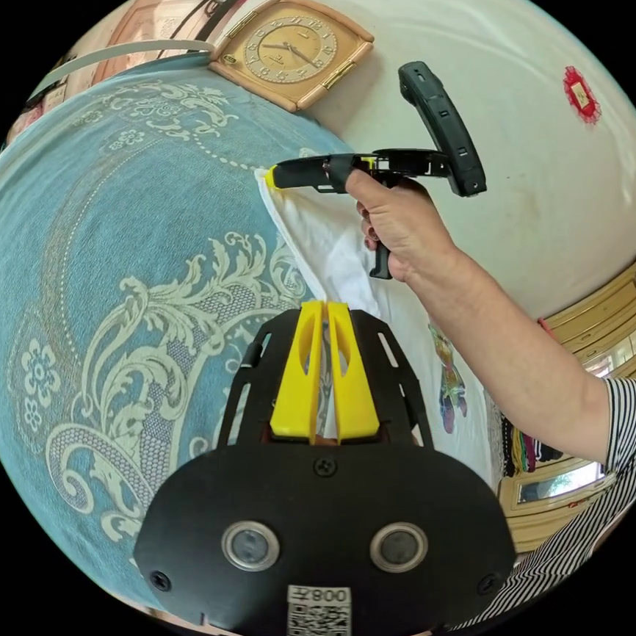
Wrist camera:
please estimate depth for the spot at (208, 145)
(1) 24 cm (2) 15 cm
(1)
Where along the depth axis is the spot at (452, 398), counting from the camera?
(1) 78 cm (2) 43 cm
(2)
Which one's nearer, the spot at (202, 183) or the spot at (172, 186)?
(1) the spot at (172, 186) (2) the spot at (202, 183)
(1)
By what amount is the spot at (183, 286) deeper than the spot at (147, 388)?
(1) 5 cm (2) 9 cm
(1)
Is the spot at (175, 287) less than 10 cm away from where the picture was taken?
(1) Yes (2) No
(2)
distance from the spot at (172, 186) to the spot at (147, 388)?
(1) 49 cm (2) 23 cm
(2)
